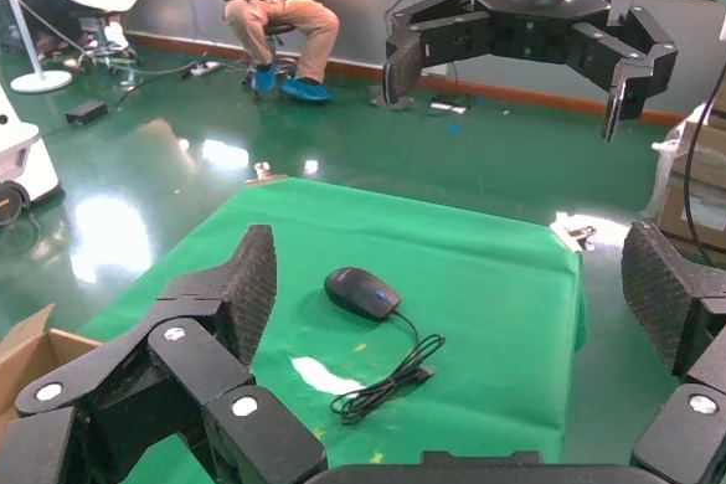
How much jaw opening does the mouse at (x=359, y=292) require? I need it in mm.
54 millimeters.
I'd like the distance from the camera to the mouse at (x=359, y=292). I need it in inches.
27.4 inches.
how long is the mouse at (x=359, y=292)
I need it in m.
0.097 meters.
